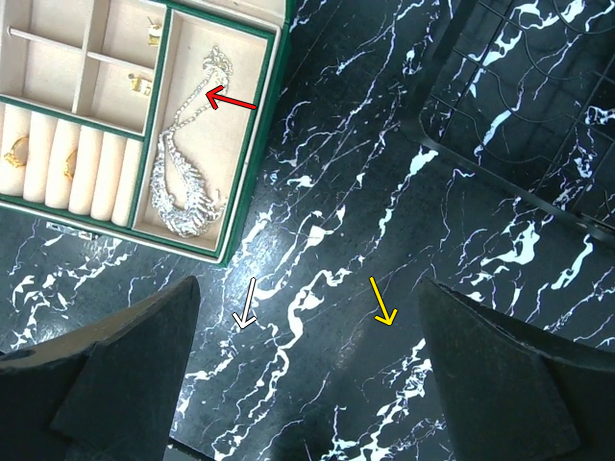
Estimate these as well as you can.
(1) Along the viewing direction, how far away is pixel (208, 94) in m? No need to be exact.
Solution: 0.26 m
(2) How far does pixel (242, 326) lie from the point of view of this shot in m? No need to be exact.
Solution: 0.35 m
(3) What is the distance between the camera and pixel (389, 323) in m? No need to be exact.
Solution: 0.35 m
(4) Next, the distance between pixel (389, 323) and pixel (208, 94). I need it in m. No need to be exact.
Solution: 0.25 m
